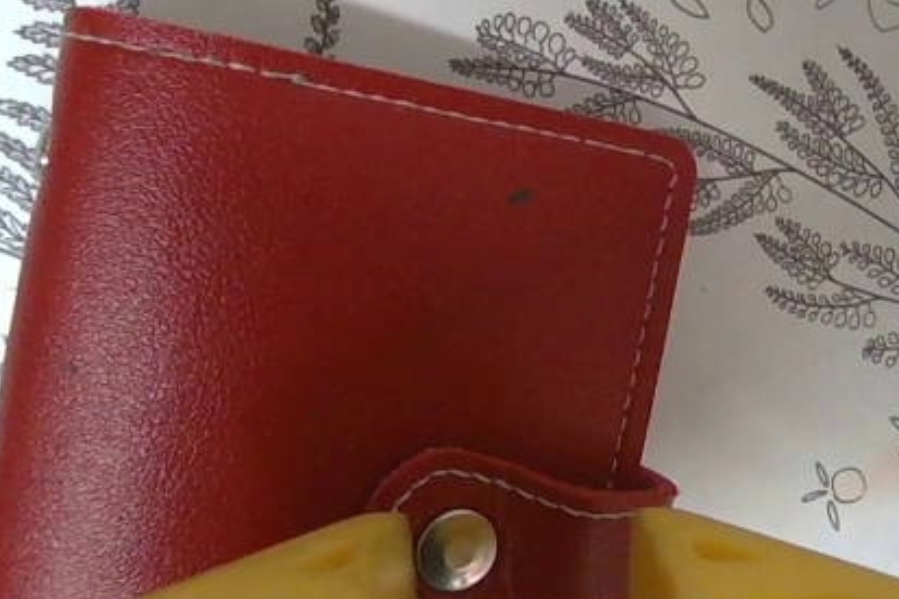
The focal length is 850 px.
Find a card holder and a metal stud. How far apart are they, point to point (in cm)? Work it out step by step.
Card holder: pixel (310, 271), depth ≈ 9.0 cm
Metal stud: pixel (451, 547), depth ≈ 8.9 cm
Offset in the image plane ≈ 3.3 cm
Depth offset = 9.0 - 8.9 = 0.1 cm
Distance = √(offset in the image plane² + depth offset²) = √(3.3² + 0.1²) = 3.3 cm
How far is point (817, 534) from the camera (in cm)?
12.7
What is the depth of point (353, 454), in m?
0.092
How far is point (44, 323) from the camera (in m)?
0.087
